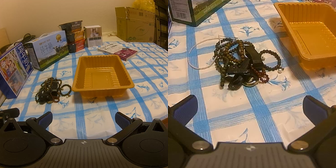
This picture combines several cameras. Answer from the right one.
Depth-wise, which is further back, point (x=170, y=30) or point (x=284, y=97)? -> point (x=170, y=30)
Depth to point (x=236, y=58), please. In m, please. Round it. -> 0.42
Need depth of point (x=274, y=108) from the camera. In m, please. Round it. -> 0.33
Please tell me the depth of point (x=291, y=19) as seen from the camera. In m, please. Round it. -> 0.52
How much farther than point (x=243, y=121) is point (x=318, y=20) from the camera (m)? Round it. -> 0.22
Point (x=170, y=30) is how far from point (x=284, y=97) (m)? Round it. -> 0.44
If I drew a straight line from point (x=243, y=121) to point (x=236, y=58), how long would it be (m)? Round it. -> 0.18
